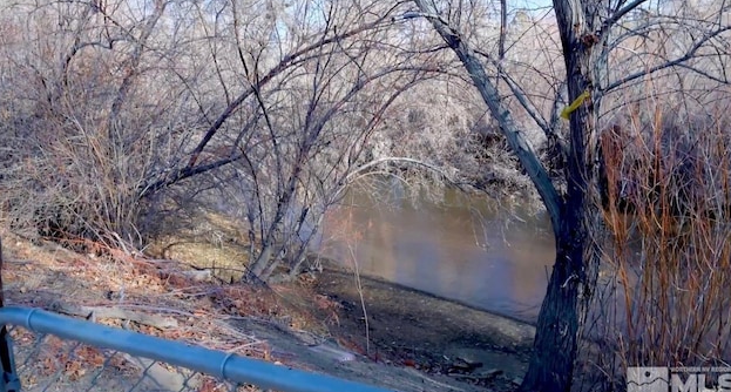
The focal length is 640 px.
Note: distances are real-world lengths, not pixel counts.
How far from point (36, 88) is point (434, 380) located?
21.5 ft

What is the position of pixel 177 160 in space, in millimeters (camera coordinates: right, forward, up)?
(-2789, 9442, 532)

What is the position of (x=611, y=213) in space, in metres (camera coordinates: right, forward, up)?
(1.63, 4.19, -0.11)

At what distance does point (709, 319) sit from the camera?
3869 mm

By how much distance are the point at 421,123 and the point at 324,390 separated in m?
9.51

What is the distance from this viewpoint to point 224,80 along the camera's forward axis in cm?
948

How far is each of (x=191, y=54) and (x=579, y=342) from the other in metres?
6.69

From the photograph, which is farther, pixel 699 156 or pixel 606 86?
pixel 606 86

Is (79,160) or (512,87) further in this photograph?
(79,160)

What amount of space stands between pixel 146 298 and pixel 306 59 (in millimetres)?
4296

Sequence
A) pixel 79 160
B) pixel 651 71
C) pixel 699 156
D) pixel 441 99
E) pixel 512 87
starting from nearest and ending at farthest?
pixel 699 156 < pixel 651 71 < pixel 512 87 < pixel 79 160 < pixel 441 99

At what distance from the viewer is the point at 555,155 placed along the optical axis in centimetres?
669

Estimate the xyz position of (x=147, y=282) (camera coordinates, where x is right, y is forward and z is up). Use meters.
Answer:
(-2.48, 7.22, -0.98)

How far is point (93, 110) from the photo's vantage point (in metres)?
8.76

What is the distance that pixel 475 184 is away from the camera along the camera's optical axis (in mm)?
10764

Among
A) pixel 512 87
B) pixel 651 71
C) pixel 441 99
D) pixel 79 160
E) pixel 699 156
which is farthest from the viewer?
pixel 441 99

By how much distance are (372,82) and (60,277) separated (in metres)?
4.80

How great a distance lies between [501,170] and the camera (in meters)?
11.0

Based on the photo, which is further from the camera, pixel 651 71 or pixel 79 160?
pixel 79 160

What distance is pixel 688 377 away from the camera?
12.7ft

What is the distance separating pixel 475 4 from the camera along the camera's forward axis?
23.8ft

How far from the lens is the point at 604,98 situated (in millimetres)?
5942

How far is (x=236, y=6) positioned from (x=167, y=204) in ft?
10.9
